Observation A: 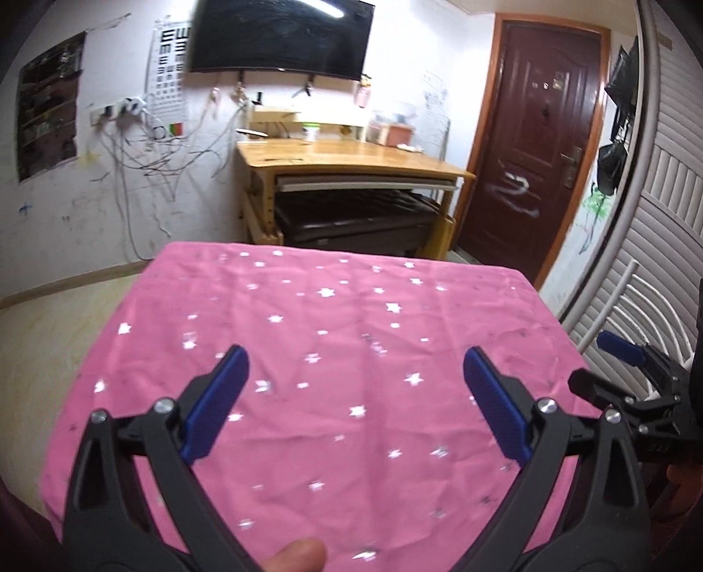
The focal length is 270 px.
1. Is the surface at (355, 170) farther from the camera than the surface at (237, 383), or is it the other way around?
The surface at (355, 170) is more distant.
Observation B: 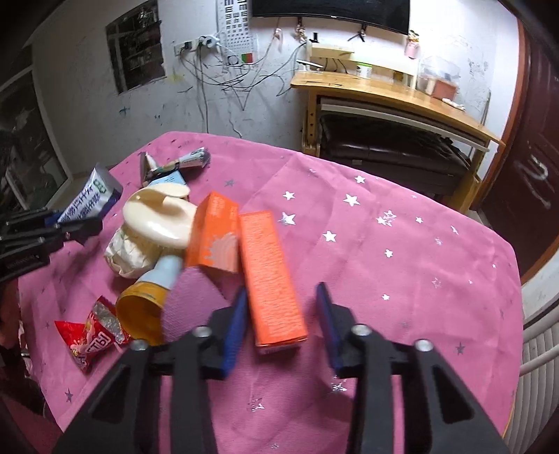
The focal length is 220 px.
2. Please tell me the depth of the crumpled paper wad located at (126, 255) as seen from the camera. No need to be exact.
Looks like 12 centimetres.
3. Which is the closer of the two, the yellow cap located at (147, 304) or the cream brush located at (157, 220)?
Going with the yellow cap.
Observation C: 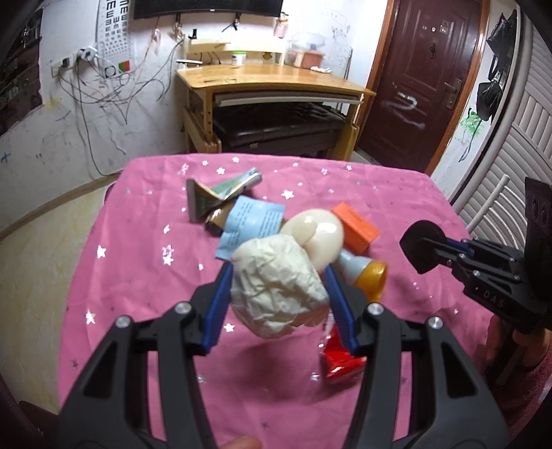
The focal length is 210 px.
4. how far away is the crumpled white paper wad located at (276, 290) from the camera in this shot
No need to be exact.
It's about 10 centimetres away.
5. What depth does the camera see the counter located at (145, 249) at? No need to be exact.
18 centimetres from the camera.
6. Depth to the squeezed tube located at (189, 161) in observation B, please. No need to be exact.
20 centimetres, roughly.
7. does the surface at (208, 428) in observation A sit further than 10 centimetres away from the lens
no
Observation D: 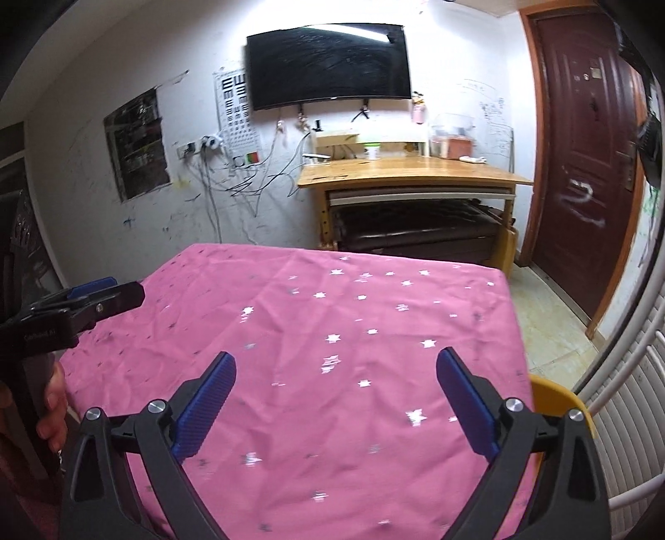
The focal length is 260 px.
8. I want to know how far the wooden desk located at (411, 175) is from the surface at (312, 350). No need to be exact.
Roughly 93 centimetres in a straight line.
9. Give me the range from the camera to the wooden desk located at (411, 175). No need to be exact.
94 centimetres from the camera.
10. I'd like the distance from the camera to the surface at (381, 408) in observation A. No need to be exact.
20 centimetres.
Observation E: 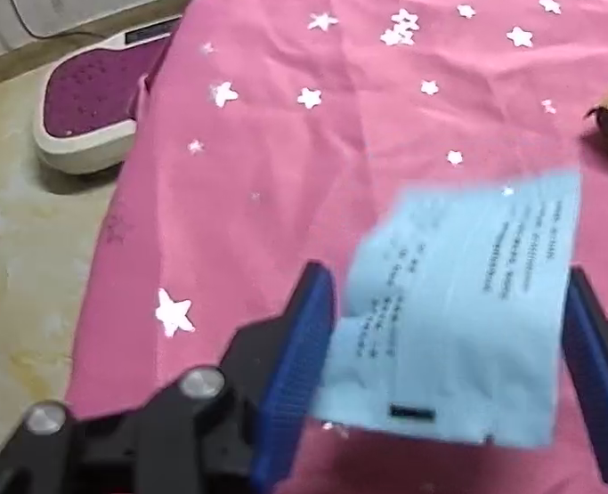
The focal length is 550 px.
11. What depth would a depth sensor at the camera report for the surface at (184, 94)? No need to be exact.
Somewhere near 22 centimetres.
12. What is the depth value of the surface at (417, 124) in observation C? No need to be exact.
138 centimetres from the camera.
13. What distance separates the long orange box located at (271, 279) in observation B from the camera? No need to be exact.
Depth: 11 centimetres.
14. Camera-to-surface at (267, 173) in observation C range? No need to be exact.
Roughly 29 centimetres from the viewpoint.
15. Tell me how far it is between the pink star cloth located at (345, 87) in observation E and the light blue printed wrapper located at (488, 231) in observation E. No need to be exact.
Approximately 12 centimetres.
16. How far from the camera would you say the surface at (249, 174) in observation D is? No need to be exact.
149 centimetres or so.
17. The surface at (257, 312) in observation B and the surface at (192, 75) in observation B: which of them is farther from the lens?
The surface at (192, 75) in observation B, it's more distant.
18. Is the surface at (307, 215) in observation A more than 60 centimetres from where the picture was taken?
yes
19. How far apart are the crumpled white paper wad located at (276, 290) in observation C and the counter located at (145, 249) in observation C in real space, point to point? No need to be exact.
Around 16 centimetres.
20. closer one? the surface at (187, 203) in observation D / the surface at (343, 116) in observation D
The surface at (343, 116) in observation D sits closer.
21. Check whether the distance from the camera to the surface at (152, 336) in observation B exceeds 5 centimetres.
yes
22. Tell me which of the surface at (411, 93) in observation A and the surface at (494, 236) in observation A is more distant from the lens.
The surface at (494, 236) in observation A sits farther back.
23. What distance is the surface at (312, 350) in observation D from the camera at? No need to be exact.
23 centimetres from the camera.
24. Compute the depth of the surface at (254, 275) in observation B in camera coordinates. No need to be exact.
Depth: 11 centimetres.
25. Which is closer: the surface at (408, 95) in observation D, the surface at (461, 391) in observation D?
The surface at (461, 391) in observation D sits closer.
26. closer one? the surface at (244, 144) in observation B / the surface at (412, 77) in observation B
The surface at (244, 144) in observation B.
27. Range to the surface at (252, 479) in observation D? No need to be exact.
13 centimetres.
